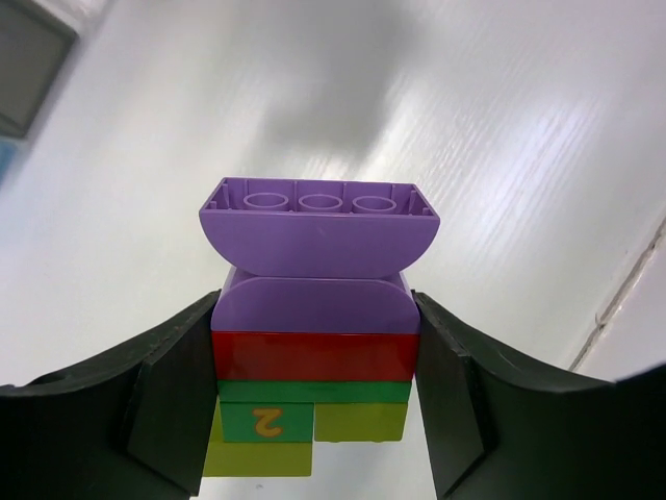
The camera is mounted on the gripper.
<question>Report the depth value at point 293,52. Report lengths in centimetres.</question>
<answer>23.6 centimetres</answer>
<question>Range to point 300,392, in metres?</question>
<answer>0.130 metres</answer>
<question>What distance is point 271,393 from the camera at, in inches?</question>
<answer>5.1 inches</answer>
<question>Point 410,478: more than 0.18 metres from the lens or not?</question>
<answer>Yep</answer>
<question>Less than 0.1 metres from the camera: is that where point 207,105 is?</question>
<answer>Nope</answer>
